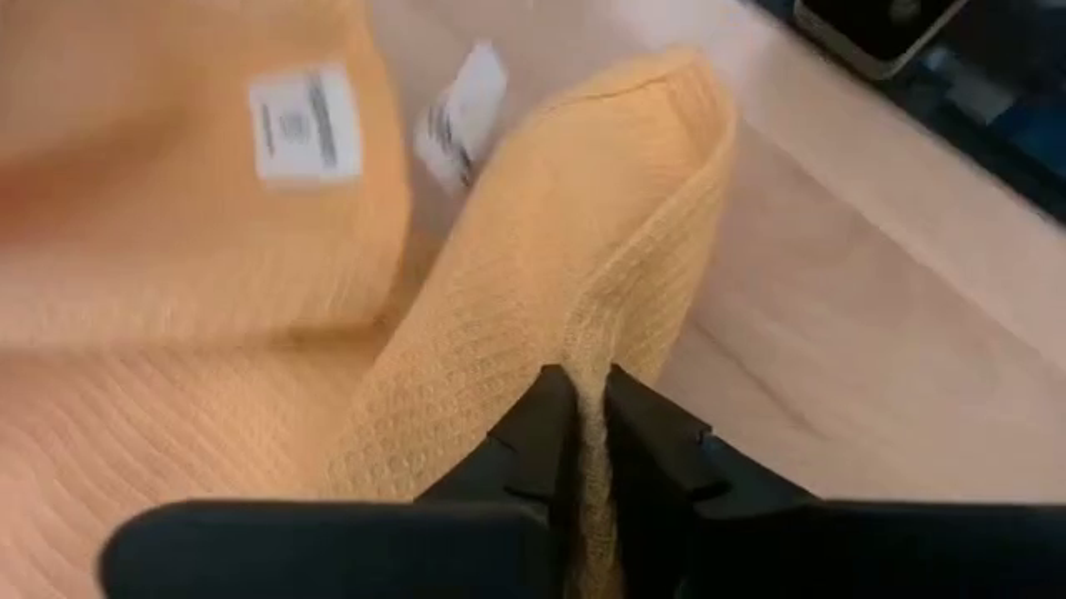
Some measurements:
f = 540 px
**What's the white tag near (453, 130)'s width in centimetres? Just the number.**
2.2

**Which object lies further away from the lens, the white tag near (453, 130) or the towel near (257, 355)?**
white tag

